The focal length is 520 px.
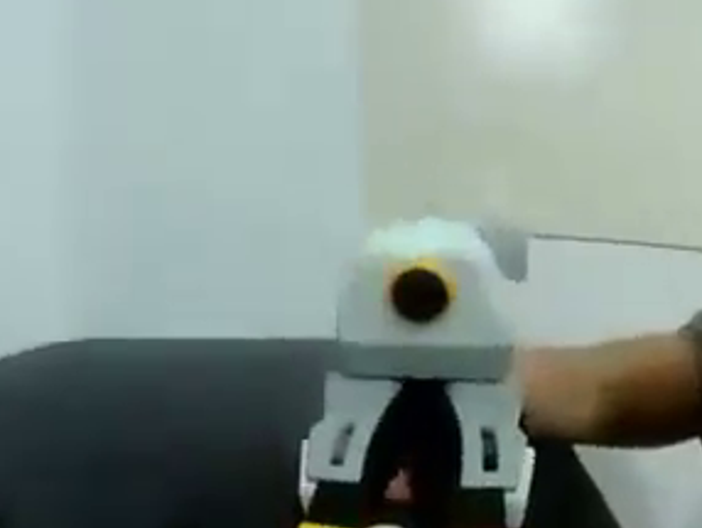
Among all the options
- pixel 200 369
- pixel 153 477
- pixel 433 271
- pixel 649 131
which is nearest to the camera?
pixel 433 271

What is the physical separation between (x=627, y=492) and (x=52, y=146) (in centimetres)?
111.4

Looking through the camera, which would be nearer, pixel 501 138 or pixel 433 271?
pixel 433 271

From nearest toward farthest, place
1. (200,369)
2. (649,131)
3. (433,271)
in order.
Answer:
(433,271) → (200,369) → (649,131)

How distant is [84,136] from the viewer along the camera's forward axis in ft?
2.628

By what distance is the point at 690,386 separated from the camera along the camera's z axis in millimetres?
292

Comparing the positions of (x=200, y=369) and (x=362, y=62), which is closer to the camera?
(x=200, y=369)

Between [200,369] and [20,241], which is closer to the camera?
[200,369]

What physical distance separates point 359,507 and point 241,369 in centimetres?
39.6

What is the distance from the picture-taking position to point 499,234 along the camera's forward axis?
0.705 ft

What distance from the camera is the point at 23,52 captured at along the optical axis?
0.662m

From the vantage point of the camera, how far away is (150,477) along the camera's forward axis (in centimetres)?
26.5

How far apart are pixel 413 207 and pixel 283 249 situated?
202mm

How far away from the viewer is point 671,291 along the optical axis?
0.706 m

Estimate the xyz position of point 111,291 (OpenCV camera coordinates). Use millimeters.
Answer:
(-404, 33, 815)

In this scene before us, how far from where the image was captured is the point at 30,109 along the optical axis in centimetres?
70.1

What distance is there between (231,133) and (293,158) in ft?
0.351

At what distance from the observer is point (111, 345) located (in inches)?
28.07

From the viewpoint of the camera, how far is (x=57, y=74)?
757 millimetres

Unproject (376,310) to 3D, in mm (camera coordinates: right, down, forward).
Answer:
(10, 18, 204)

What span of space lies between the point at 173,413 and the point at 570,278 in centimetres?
59.1

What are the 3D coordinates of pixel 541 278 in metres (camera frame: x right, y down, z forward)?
(0.281, 0.016, 0.737)
